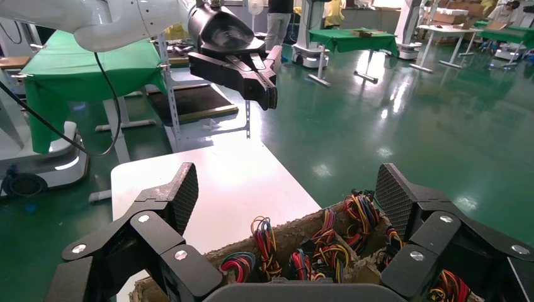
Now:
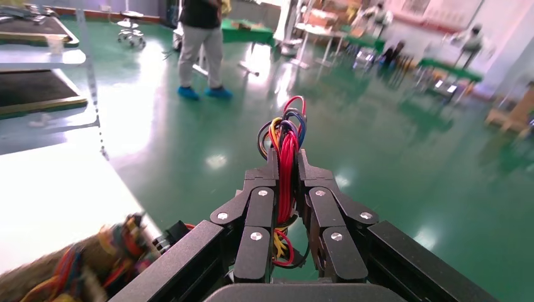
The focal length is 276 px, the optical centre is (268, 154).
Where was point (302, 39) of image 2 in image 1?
[425, 40]
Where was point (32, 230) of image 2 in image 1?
[239, 205]
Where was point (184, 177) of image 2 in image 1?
[314, 179]
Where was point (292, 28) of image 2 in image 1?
[413, 30]
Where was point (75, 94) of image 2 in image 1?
[229, 103]
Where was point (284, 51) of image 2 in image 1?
[402, 55]
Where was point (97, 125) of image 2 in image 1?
[247, 129]
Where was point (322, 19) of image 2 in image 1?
[447, 16]
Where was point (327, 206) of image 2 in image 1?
on the gripper
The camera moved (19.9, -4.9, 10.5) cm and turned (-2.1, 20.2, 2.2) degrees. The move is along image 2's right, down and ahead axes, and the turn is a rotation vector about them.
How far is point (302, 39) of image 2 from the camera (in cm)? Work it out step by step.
Same point in image 1: (425, 40)
Lens distortion: small
Corrected for the turn = (425, 40) rotated by (2.1, -20.2, -2.2) degrees = (311, 39)
Shift in x = 311 - 302 = 9 px, too small to triangulate
Depth ~ 558.5 cm
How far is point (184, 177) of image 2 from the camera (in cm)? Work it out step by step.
Same point in image 1: (314, 179)
Lens distortion: small
Corrected for the turn = (314, 179) rotated by (2.1, -20.2, -2.2) degrees = (216, 169)
Shift in x = 216 - 184 = 32 px
Pixels from centre = 216 - 268 = -52 px
Depth = (focal length * move right - pixels from centre * move ahead) / shift = (276 * 19.9 - (-52) * 10.5) / 32 = (5492.4 - (-546)) / 32 = 6038.4 / 32 = 188.7 cm
